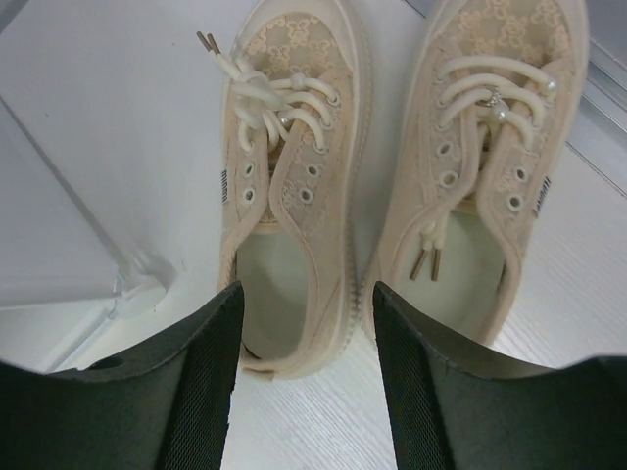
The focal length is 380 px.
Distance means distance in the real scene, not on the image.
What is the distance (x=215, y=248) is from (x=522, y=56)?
8.82 inches

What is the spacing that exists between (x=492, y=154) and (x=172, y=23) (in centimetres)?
26.7

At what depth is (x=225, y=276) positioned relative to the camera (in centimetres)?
20.4

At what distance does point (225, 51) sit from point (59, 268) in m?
0.194

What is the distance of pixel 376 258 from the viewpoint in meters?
0.200

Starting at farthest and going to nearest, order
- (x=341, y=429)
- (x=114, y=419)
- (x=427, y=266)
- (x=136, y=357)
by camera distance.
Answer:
(x=341, y=429), (x=427, y=266), (x=136, y=357), (x=114, y=419)

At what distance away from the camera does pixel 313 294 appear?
0.189m

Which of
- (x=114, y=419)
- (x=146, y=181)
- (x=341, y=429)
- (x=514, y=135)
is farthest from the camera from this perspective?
(x=146, y=181)

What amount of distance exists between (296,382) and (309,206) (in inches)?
5.47

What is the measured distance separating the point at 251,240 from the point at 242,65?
0.098 metres

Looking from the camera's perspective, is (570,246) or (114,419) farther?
(570,246)

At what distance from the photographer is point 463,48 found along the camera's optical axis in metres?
0.193

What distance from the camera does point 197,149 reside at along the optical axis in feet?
0.955

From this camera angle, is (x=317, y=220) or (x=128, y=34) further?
(x=128, y=34)

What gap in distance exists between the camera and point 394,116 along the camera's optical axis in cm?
26.1

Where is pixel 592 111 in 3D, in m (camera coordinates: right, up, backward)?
(0.177, 0.079, -0.239)

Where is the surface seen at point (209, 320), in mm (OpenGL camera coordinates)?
(-28, -23, -103)

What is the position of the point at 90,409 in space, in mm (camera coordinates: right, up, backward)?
(-29, -23, -50)

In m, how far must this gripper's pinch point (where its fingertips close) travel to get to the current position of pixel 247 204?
0.068

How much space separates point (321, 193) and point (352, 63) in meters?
0.081

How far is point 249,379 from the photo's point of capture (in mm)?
273

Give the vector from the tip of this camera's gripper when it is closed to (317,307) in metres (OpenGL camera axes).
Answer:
(0.005, -0.015, -0.040)

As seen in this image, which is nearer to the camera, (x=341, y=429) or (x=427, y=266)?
(x=427, y=266)

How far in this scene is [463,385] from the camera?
61 millimetres

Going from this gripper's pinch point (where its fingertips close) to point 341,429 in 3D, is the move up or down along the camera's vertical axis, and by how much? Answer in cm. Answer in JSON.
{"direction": "down", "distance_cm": 11.0}

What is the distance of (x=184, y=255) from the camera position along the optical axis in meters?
0.288

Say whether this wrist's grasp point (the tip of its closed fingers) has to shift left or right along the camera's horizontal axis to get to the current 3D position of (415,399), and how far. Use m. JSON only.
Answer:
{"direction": "right", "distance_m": 0.026}
